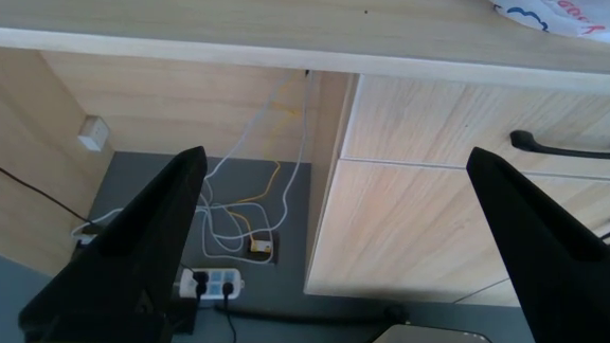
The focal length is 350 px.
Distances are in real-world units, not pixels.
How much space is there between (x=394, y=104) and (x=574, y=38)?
15.6cm

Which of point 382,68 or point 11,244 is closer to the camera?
point 382,68

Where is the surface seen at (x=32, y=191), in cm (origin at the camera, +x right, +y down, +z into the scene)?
(-65.8, 4.7, 87.9)

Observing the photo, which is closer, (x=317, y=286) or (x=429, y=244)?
(x=429, y=244)

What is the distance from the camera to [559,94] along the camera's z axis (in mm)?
296

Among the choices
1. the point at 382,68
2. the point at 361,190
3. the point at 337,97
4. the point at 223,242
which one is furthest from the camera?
the point at 223,242

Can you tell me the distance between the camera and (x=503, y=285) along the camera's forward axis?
83.8 cm

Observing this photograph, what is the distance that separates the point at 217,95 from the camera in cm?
95.7

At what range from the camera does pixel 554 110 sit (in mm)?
313

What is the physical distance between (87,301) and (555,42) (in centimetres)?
35.7

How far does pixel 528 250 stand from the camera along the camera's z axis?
9.6 cm

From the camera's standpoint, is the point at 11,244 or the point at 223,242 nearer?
the point at 11,244

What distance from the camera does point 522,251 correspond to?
0.323ft

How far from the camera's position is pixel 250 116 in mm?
1021

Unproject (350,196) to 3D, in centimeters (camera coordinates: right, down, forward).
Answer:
(6.0, 3.3, 46.9)

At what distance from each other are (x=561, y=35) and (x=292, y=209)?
0.920 m

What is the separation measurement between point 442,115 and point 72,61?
918 millimetres

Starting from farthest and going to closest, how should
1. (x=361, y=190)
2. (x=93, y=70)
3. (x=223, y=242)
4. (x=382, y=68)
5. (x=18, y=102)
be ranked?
(x=223, y=242) → (x=93, y=70) → (x=18, y=102) → (x=361, y=190) → (x=382, y=68)

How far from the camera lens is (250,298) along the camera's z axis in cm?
101.0

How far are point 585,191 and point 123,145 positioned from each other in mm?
1192

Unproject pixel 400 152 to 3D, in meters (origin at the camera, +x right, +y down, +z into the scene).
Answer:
(0.103, -0.020, 0.380)

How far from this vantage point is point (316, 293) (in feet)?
3.206

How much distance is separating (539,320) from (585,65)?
0.279 metres
